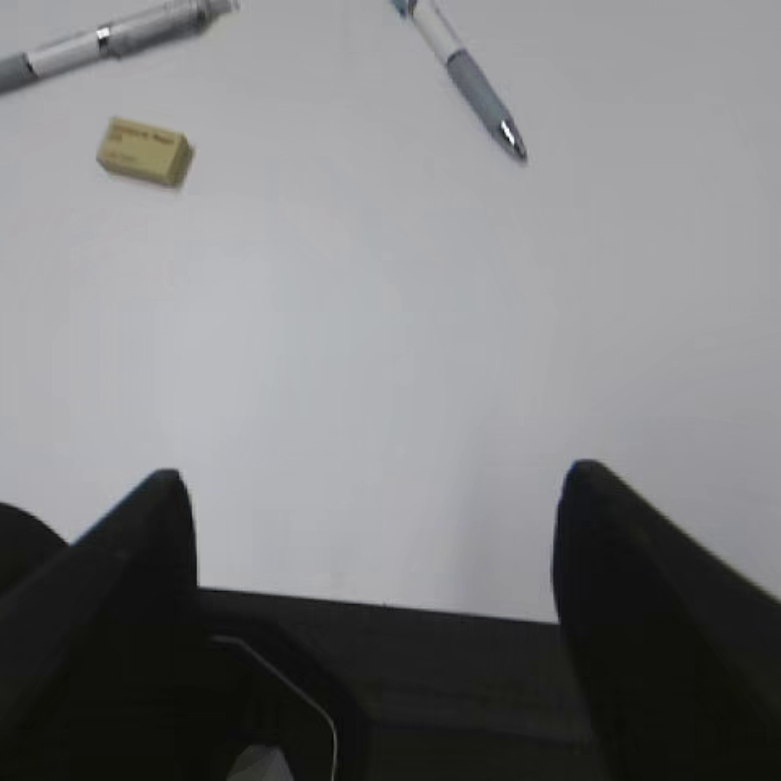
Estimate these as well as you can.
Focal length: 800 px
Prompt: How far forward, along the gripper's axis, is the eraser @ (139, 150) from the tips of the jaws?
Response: Looks like 0.243 m.

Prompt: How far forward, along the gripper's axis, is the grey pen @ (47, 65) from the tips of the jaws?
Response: Looks like 0.276 m.

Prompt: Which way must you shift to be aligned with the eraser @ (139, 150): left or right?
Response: Easy: left.

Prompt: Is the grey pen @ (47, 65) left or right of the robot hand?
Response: It's left for the grey pen @ (47, 65).

